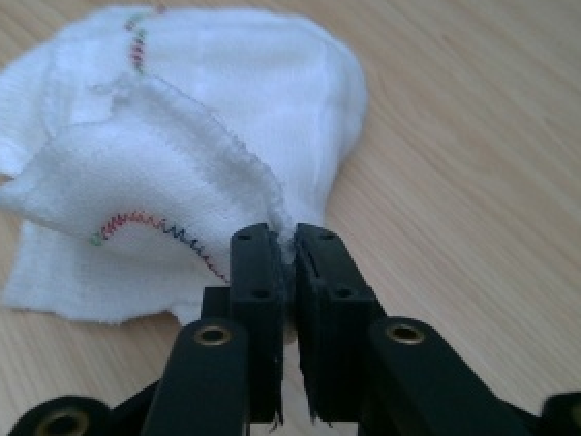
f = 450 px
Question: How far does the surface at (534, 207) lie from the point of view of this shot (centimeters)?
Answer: Approximately 22.2 cm.

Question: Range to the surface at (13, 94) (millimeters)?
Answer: The camera is 163 mm from the surface at (13, 94).

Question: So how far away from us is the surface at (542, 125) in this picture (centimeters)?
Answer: The camera is 25.6 cm from the surface at (542, 125).

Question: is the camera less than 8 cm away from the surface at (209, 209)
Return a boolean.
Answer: False

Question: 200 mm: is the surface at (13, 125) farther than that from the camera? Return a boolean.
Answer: False

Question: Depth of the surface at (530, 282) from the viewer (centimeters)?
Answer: Estimated at 19.8 cm.

